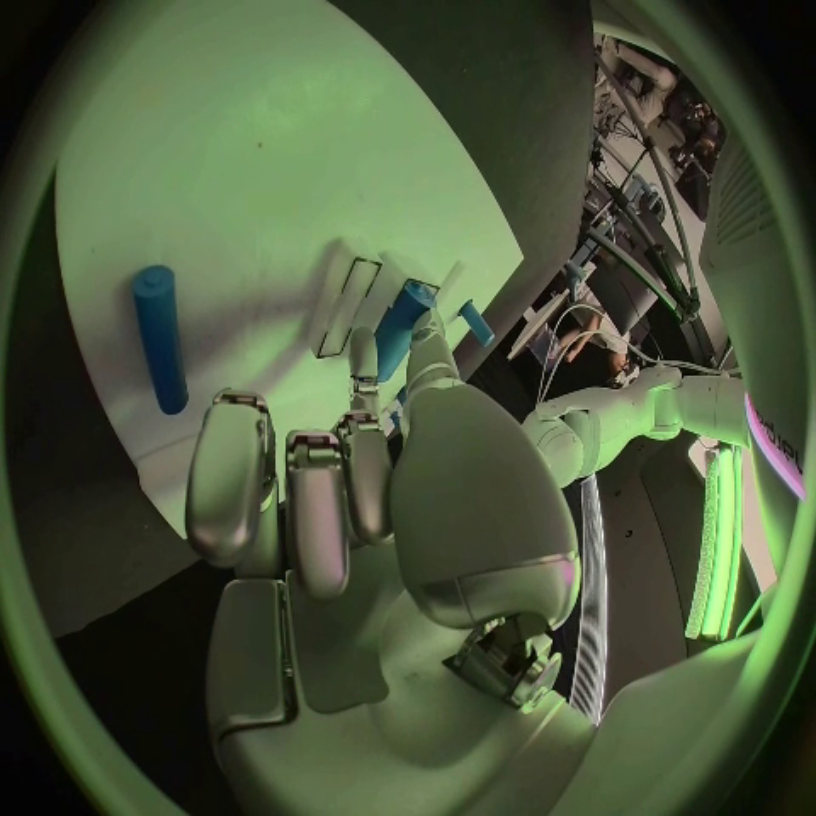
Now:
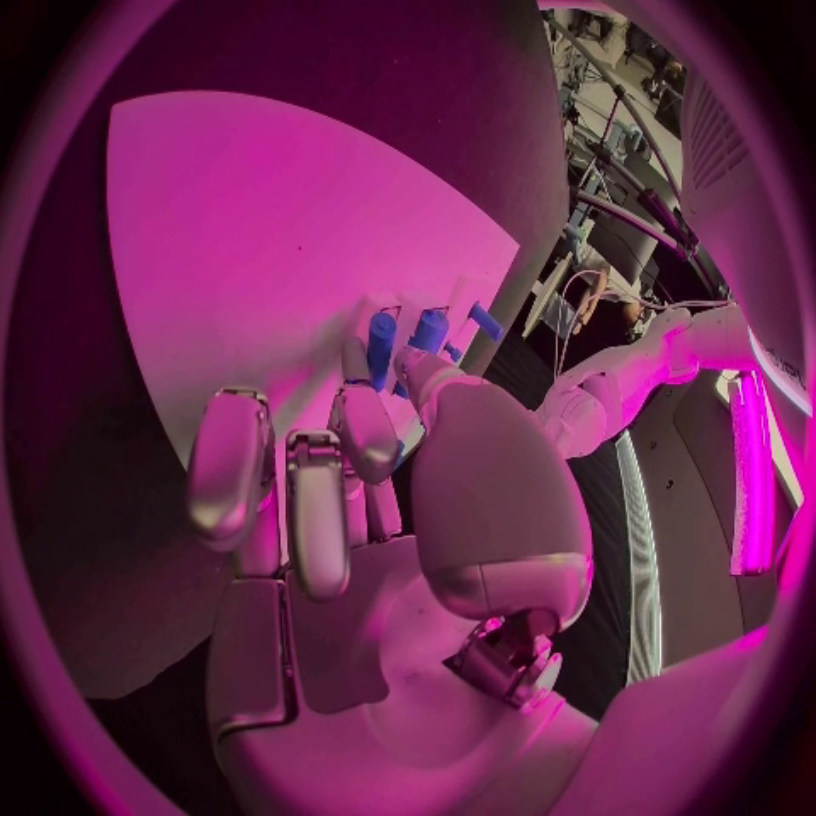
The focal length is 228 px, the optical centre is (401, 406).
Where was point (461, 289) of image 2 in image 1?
[456, 277]
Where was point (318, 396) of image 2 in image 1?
[268, 349]
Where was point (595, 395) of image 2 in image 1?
[576, 430]
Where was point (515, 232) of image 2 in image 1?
[523, 240]
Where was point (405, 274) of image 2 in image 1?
[395, 233]
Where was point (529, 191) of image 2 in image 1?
[544, 202]
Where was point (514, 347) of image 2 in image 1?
[497, 368]
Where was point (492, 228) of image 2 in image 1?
[500, 224]
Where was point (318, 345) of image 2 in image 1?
[275, 285]
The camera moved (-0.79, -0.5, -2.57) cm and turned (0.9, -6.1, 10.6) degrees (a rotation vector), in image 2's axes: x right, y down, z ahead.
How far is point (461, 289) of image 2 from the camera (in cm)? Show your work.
Match in image 1: (456, 277)
Lens distortion: too large to triangulate
Depth by eye ≈ 21.1 cm
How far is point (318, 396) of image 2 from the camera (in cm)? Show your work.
Match in image 1: (268, 349)
Lens distortion: too large to triangulate
Depth by eye ≈ 14.7 cm
